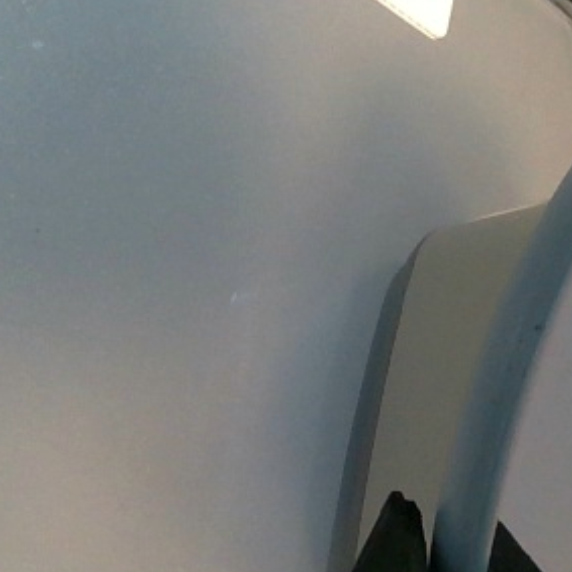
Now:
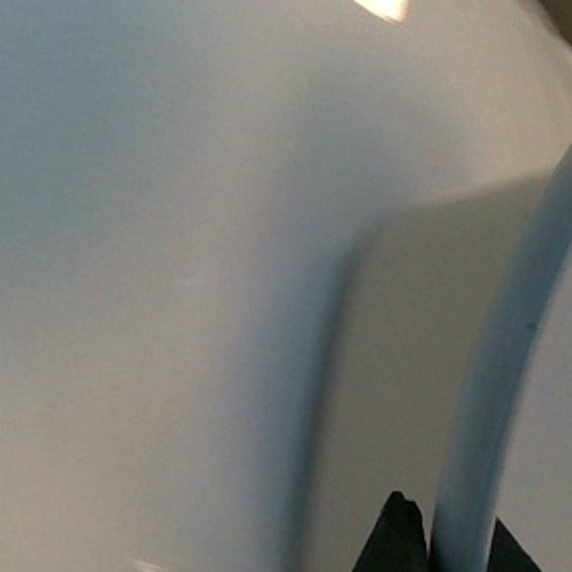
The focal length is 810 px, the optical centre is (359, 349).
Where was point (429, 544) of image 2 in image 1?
on the gripper
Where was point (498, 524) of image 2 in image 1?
on the gripper
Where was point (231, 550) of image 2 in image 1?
out of view
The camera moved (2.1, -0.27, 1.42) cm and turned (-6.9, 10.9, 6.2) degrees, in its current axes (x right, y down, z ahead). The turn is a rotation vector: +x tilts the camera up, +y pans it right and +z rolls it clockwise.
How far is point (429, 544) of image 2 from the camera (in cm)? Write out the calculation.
Same point in image 1: it moves with the camera, so can't triangulate
Depth ~ 8.9 cm
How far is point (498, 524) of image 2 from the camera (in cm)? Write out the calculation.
Same point in image 1: it moves with the camera, so can't triangulate
Depth ~ 8.9 cm
